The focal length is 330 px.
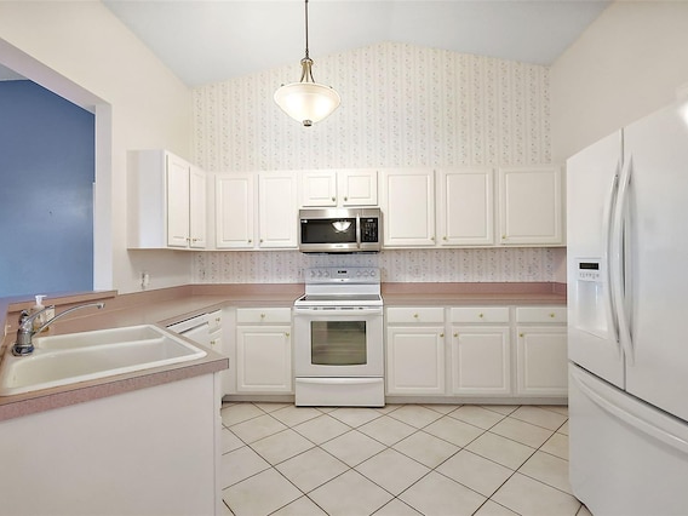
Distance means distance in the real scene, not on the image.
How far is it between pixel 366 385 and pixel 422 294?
3.34ft

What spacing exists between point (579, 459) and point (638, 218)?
1.16m

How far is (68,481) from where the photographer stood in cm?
90

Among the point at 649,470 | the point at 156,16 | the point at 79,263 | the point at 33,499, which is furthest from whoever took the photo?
the point at 79,263

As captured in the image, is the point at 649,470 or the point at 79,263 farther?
the point at 79,263

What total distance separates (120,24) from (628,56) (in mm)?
3610

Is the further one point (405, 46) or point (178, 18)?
point (405, 46)

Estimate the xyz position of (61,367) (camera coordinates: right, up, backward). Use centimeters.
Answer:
(-111, -43, -131)

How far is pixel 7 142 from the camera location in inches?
119

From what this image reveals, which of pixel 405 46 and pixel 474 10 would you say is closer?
pixel 474 10

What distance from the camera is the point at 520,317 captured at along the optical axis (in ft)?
8.90

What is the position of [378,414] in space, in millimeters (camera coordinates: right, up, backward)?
(271, -1238, -2610)

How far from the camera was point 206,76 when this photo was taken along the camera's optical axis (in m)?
3.34

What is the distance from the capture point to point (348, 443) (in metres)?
2.20

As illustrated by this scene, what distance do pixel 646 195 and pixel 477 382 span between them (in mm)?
2018

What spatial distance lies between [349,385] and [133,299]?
1807 millimetres

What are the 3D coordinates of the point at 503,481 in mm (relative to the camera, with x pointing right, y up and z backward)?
(869, -1221, -1800)

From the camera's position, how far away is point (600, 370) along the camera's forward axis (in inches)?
54.1

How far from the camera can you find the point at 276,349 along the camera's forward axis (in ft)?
9.30

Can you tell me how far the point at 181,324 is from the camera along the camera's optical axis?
220cm

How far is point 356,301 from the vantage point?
2.80 m

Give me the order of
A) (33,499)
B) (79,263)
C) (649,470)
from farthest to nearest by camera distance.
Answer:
(79,263) → (649,470) → (33,499)

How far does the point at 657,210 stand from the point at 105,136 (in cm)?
309
